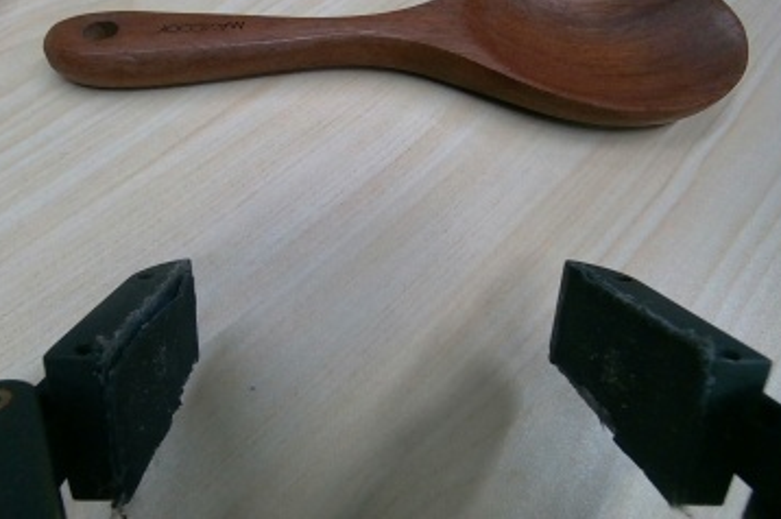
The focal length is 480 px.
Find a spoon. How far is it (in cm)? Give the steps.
Position in the image: (417, 51)
Edges: (49, 62), (747, 62)
Span in the image = 747 - 49 = 698 px
True span ≈ 20.9 cm
Distance = focal length × true span / span in the image = 480 × 20.9 / 698 = 14.4 cm
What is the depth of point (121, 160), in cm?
13.3
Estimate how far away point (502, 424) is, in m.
0.108
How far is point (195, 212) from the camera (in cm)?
12.7
